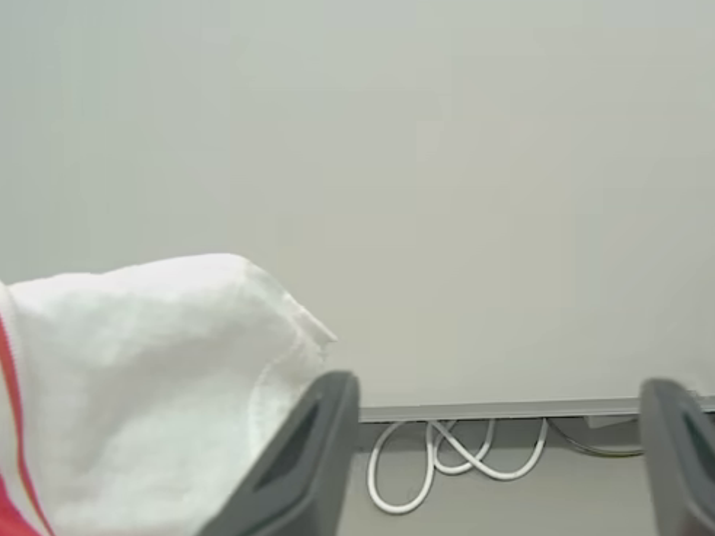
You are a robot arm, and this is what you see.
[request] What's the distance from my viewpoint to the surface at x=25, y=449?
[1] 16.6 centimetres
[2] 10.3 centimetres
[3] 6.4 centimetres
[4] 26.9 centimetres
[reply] [1]
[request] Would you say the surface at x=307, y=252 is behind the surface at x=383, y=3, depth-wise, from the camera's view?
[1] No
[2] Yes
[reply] [2]
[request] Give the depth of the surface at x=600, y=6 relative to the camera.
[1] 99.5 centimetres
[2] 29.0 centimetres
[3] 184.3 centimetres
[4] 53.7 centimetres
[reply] [4]
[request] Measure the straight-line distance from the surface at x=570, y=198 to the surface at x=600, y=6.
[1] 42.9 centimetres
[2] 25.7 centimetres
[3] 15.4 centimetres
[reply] [3]
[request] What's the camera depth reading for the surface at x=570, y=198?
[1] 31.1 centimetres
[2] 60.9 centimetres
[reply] [2]
